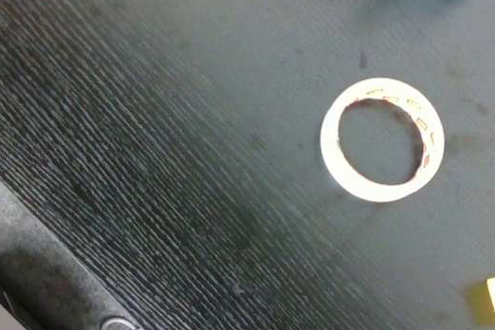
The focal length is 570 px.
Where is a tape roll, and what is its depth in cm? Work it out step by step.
Pixel: (391, 90)
Endpoints: (354, 84), (409, 195)
Apparent span = sqrt((409 - 354)^2 + (195 - 84)^2) = 124 px
Physical span ≈ 9.7 cm
Depth = focal length * physical span / apparent span = 570 * 9.7 / 124 = 44.6 cm
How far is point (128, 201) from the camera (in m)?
0.42
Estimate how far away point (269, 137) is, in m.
0.45
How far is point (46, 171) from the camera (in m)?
0.41
